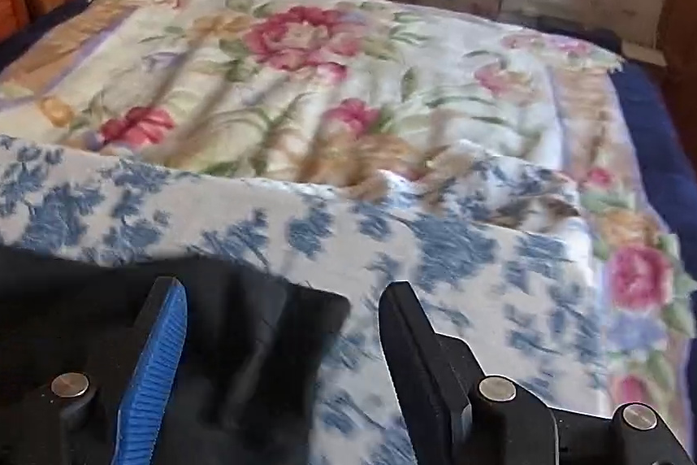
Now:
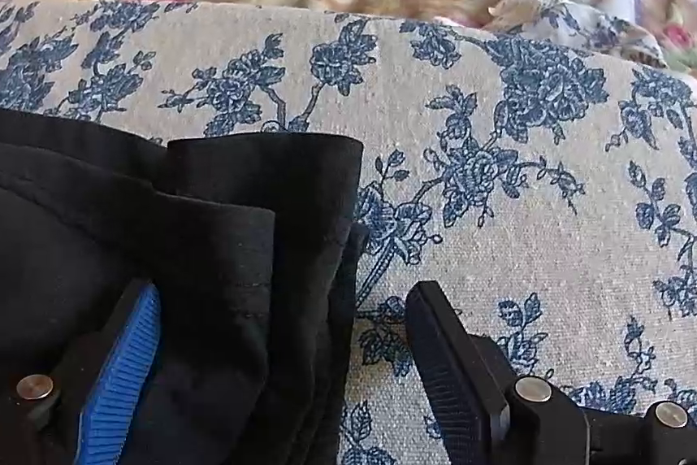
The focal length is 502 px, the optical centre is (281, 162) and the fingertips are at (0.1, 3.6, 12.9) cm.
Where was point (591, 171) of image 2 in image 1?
[478, 312]
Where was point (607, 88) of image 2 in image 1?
[496, 253]
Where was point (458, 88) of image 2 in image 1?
[388, 255]
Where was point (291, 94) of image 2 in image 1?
[273, 257]
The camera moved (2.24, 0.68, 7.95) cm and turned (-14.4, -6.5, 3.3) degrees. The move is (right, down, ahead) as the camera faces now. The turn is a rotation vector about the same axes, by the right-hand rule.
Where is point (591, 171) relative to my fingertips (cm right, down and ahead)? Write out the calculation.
Match in image 1: (478, 312)
Lens distortion: too large to triangulate
Depth by eye ~ 13.7 cm
Right of the camera ~ 9.8 cm
Down from the camera ~ 0.3 cm
From the fingertips = (right, down, depth) - fingertips = (9.8, 0.3, 13.7) - (0.1, 3.6, 12.9) = (9.7, -3.3, 0.8) cm
Between the fingers? no
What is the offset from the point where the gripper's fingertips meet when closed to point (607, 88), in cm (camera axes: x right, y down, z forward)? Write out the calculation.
Match in image 1: (496, 253)
Lens distortion: too large to triangulate
Depth by eye ~ 15.5 cm
Right of the camera ~ 12.0 cm
Down from the camera ~ -2.7 cm
From the fingertips = (right, down, depth) - fingertips = (12.0, -2.7, 15.5) - (0.1, 3.6, 12.9) = (11.9, -6.3, 2.6) cm
Between the fingers? no
